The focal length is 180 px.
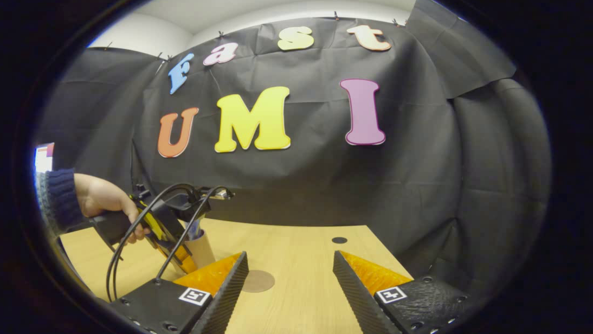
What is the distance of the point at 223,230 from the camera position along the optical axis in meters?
0.592

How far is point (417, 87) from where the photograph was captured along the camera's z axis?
1.834ft

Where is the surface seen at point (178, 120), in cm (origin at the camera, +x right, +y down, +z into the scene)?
(-68.5, -32.4, 80.9)

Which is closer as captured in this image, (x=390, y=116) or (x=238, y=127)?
(x=390, y=116)

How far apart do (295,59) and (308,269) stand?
963mm

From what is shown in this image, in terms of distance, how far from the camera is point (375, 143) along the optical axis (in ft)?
1.955

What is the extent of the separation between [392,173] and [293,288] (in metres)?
0.552

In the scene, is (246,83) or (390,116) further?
(246,83)

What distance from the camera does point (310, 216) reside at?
0.665 m

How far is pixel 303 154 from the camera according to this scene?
0.662m

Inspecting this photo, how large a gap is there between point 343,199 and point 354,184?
7.7cm

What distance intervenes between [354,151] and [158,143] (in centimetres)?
109.4

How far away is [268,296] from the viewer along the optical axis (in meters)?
0.248

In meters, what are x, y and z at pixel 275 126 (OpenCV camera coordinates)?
(-0.085, -0.190, 0.695)

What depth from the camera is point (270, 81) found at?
72.2cm

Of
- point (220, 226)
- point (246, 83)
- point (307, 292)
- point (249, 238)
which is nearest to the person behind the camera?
point (307, 292)

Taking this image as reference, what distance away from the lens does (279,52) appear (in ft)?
2.408

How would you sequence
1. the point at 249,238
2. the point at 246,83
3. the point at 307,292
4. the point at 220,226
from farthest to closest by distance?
1. the point at 246,83
2. the point at 220,226
3. the point at 249,238
4. the point at 307,292

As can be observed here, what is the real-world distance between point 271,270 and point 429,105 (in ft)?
2.943

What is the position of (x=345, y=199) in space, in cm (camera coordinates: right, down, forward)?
(18.9, 13.9, 63.7)

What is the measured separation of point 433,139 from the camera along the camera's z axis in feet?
1.788

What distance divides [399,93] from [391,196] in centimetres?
48.8

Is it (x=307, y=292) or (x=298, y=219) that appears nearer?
(x=307, y=292)
